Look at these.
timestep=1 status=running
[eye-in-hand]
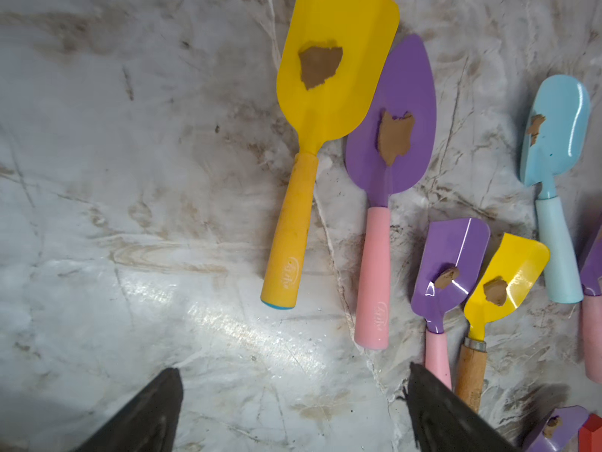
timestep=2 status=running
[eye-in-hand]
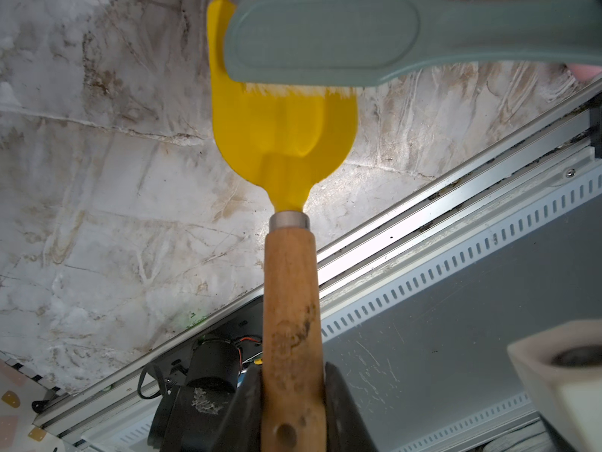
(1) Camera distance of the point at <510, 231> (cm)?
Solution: 33.1 centimetres.
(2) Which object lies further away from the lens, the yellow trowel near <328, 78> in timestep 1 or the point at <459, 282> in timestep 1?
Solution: The point at <459, 282> in timestep 1.
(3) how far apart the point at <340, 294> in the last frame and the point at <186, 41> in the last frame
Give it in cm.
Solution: 30.0 centimetres.
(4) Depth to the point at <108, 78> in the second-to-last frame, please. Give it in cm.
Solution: 15.2 centimetres.
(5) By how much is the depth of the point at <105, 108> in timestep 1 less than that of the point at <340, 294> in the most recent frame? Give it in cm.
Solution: 18.3 centimetres.
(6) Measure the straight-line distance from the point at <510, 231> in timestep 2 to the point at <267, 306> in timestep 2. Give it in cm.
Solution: 37.1 centimetres.
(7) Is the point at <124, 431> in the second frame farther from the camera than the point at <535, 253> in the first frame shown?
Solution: Yes.
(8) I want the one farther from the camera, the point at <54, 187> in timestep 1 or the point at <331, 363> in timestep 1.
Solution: The point at <331, 363> in timestep 1.
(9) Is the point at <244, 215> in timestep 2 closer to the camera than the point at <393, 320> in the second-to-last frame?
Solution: No.
